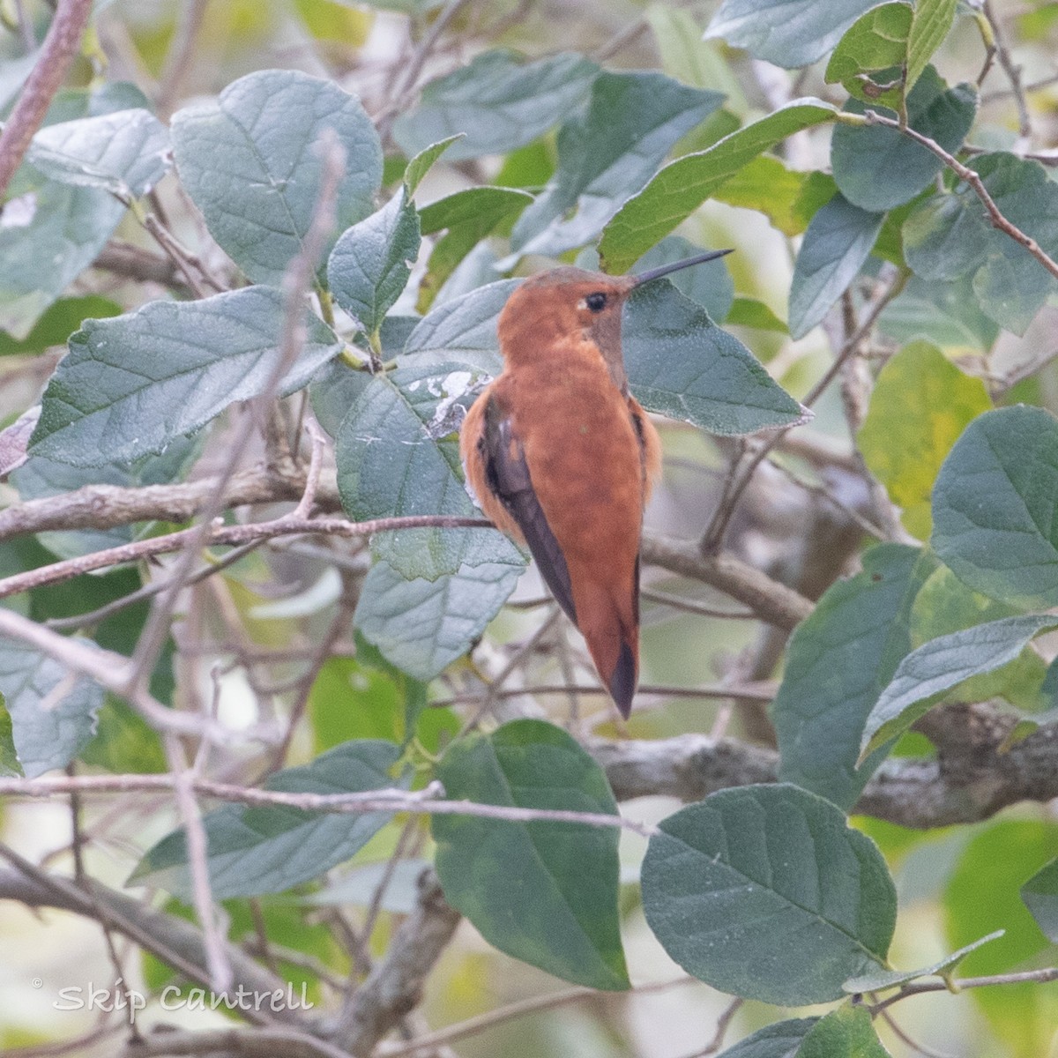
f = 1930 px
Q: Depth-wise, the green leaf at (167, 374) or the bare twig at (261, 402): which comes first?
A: The bare twig.
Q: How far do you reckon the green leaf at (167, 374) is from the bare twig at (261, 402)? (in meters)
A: 0.090 meters.
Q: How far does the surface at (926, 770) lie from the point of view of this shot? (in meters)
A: 0.428 meters.
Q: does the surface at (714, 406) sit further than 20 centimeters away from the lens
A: Yes.
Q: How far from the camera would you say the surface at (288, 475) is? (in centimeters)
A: 38.6 centimeters.
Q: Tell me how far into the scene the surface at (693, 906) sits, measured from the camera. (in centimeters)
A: 35.4 centimeters.
